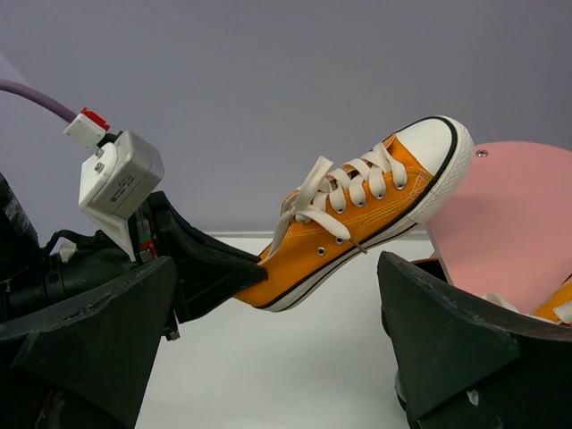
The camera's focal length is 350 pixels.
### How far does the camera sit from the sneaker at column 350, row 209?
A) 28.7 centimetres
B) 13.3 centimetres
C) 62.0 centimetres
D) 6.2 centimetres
A) 28.7 centimetres

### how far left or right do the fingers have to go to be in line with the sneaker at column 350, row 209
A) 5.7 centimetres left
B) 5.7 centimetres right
B) 5.7 centimetres right

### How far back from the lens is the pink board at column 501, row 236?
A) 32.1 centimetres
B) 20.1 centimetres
A) 32.1 centimetres

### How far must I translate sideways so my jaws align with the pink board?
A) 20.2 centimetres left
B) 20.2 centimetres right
B) 20.2 centimetres right

